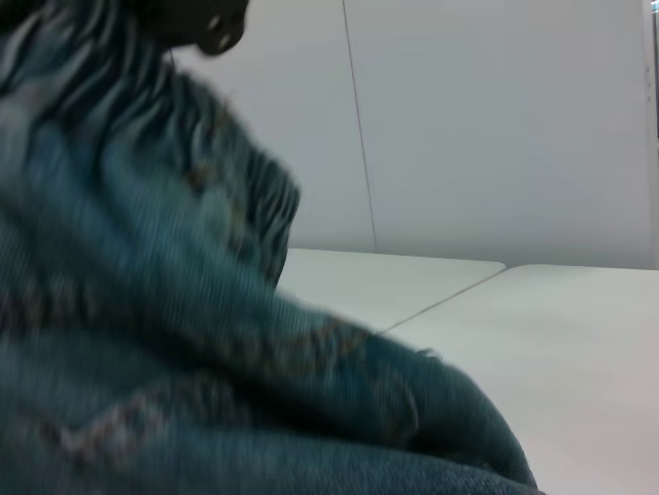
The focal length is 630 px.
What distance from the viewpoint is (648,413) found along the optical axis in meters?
0.371

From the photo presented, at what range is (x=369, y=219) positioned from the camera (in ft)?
3.070

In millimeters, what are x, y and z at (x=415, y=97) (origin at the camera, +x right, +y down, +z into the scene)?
(122, -203, 835)

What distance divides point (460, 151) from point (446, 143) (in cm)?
2.3

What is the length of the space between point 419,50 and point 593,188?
28.1 centimetres

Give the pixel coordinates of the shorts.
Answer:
(154, 308)

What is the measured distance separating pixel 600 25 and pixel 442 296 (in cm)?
32.8

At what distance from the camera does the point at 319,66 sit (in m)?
0.928

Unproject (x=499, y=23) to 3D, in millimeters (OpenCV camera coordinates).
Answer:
(205, -264, 736)

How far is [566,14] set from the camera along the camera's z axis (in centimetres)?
68.3

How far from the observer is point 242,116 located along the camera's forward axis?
105.8 cm

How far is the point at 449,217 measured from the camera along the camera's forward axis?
2.760 feet

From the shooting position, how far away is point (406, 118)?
85.2 cm

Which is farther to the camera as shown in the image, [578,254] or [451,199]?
[451,199]

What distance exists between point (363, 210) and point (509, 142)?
251mm

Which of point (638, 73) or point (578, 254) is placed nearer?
point (638, 73)

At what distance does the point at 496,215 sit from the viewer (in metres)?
0.794

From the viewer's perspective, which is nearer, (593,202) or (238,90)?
(593,202)
